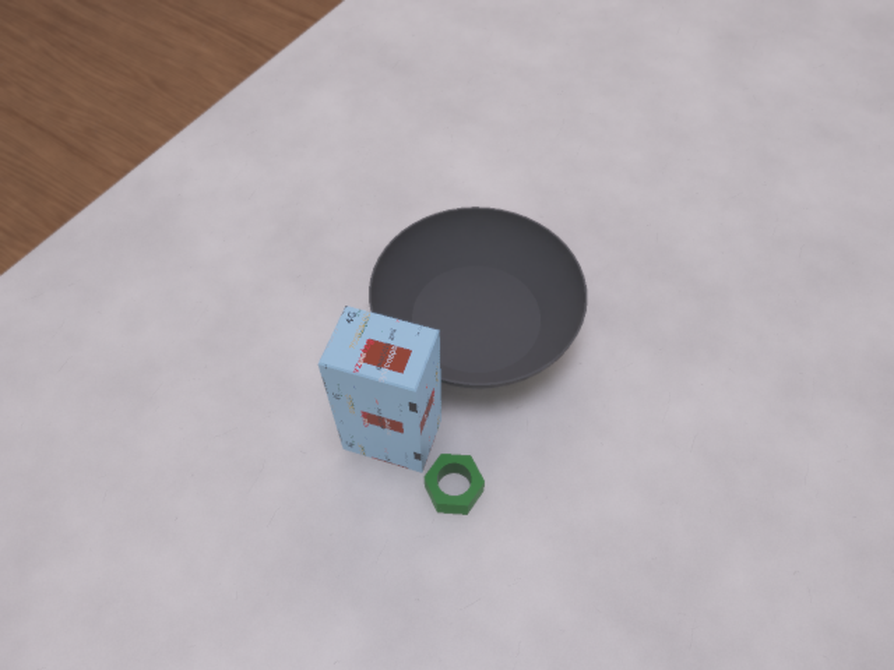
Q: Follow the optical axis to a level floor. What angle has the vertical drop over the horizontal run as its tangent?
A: 58°
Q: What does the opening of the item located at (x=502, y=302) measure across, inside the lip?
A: 113mm
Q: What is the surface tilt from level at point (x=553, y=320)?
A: 41°
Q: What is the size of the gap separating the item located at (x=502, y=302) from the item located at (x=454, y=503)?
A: 33mm
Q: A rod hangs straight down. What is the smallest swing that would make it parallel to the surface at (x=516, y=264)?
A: 51°
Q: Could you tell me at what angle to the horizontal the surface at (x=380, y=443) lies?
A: 90°
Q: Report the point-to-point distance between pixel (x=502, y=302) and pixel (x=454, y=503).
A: 124mm
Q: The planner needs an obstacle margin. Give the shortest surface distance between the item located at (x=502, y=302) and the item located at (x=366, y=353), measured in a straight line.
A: 6mm
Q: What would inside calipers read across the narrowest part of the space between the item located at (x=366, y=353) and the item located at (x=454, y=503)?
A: 5mm
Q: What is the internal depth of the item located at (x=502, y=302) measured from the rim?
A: 27mm
